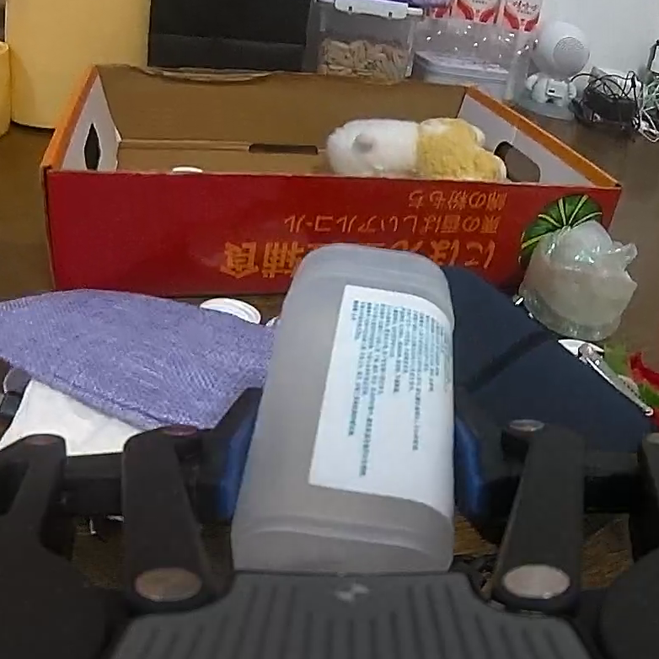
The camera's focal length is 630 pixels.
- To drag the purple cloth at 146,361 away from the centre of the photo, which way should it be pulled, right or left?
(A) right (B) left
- B
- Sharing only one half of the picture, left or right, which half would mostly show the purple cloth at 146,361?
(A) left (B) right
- A
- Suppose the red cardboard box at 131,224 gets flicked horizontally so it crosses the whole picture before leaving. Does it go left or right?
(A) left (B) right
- B
